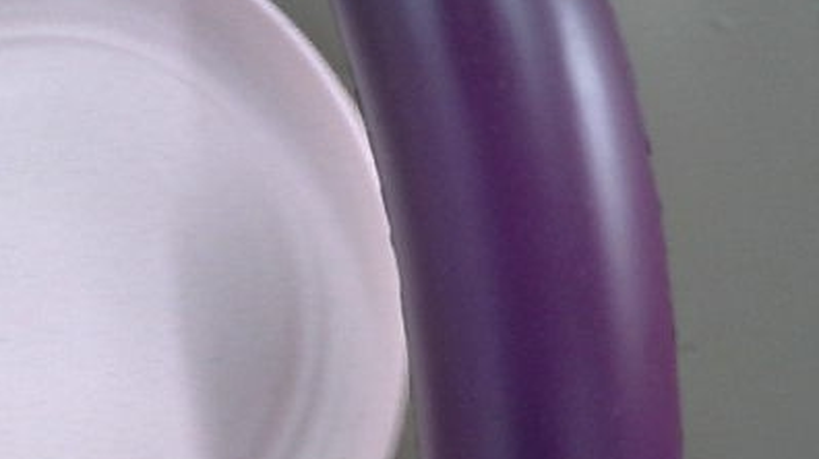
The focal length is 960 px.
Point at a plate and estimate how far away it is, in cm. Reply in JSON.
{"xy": [118, 323], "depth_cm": 28.3}
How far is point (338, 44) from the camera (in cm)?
28.7
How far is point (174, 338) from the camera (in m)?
0.282
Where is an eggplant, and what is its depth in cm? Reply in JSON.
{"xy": [478, 25], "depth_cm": 9.3}
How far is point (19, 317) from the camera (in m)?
0.285
